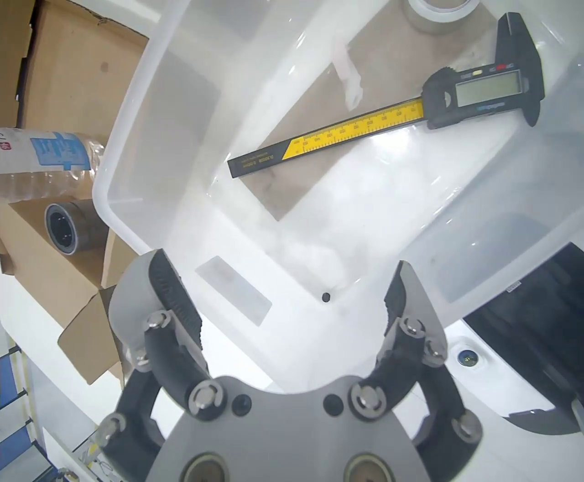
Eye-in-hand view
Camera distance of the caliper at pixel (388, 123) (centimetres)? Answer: Maybe 15.6 cm.
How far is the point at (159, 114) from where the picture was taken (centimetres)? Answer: Approximately 12.4 cm.
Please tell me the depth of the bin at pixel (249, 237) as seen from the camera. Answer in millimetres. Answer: Around 219 mm.
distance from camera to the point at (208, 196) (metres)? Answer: Around 0.221 m.
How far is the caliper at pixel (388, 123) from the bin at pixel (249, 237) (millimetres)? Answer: approx 151 mm
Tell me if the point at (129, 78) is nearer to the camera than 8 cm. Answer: No
